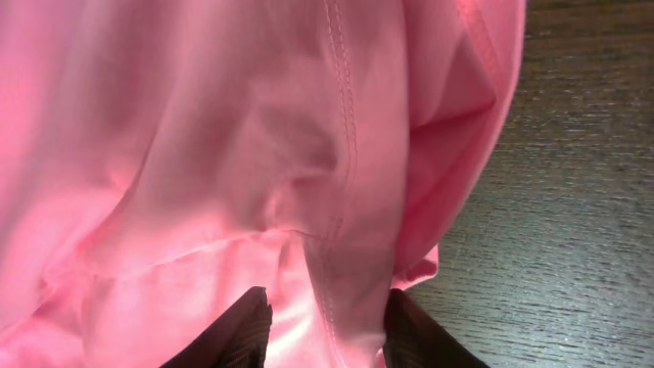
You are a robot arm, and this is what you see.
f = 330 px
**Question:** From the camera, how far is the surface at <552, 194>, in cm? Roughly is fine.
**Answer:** 10

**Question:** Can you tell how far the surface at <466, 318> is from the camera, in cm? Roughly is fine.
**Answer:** 11

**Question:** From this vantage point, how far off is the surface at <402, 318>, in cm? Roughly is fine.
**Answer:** 8

